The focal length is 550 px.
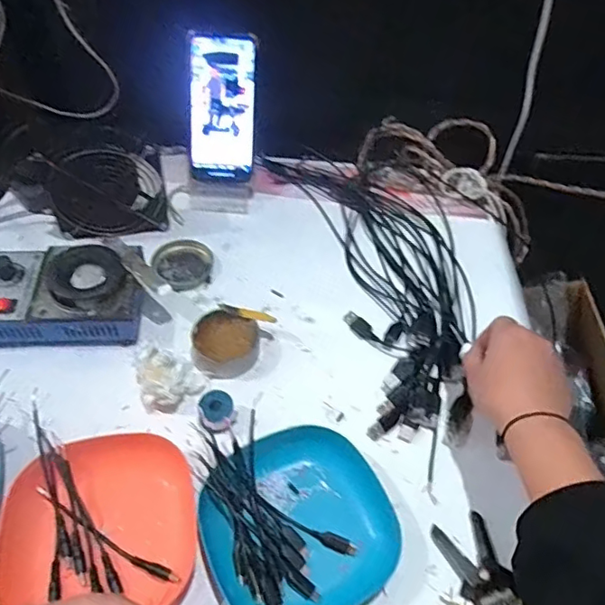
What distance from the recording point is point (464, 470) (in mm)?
475

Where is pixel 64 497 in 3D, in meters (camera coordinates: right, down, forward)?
(-0.186, 0.153, 0.433)

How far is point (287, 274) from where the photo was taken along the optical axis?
611 millimetres

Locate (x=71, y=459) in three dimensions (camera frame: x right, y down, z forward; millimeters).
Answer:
(-185, 126, 443)

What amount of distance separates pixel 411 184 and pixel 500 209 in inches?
4.51

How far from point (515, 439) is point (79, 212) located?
0.49 m

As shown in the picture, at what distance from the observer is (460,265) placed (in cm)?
61.6

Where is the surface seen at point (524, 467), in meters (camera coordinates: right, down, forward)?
(0.150, 0.112, 0.375)

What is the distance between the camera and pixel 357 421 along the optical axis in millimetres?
502

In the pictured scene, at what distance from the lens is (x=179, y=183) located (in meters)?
0.68

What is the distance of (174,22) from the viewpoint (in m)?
0.64

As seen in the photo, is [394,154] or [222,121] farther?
[394,154]

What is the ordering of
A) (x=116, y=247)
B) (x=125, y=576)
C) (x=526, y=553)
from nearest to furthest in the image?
(x=526, y=553)
(x=125, y=576)
(x=116, y=247)

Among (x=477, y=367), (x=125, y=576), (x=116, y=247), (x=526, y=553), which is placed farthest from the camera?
(x=116, y=247)

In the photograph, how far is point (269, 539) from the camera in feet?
1.39

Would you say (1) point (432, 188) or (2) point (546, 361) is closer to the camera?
(2) point (546, 361)

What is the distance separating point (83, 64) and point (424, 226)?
44.1cm

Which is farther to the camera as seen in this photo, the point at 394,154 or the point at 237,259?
the point at 394,154

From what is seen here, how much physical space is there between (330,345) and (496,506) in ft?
0.68

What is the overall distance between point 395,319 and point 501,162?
0.915 feet

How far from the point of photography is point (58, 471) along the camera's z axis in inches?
17.22

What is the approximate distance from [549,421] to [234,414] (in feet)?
0.84

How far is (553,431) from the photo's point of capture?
377mm
